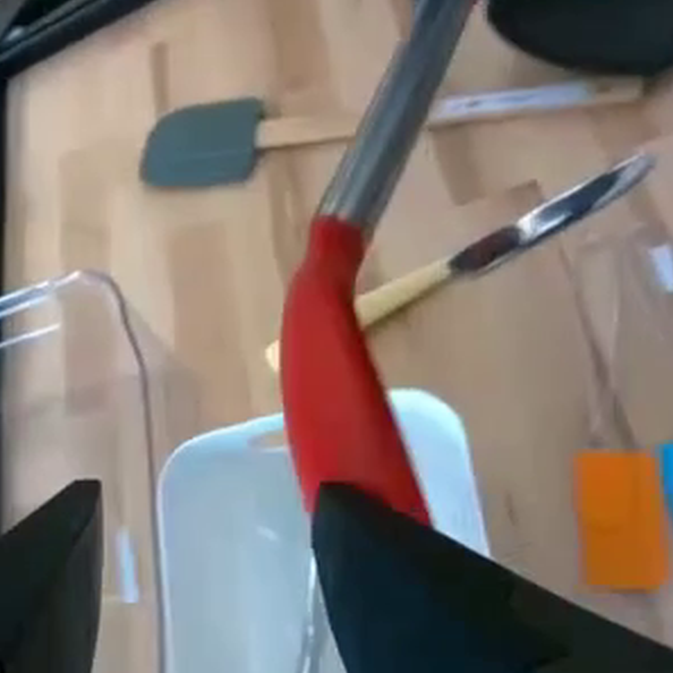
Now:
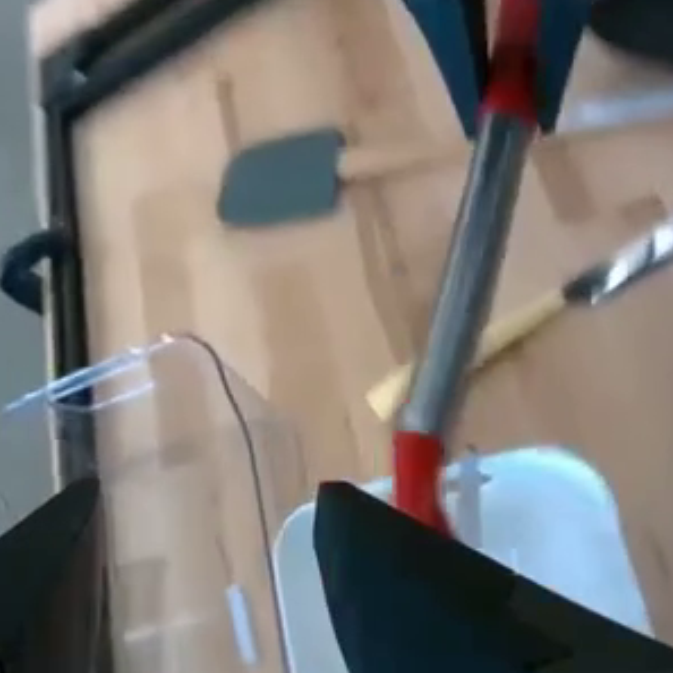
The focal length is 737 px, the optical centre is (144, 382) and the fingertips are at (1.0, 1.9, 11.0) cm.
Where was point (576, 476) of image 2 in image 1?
[442, 429]
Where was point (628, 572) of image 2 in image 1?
[478, 518]
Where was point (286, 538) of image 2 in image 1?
[168, 477]
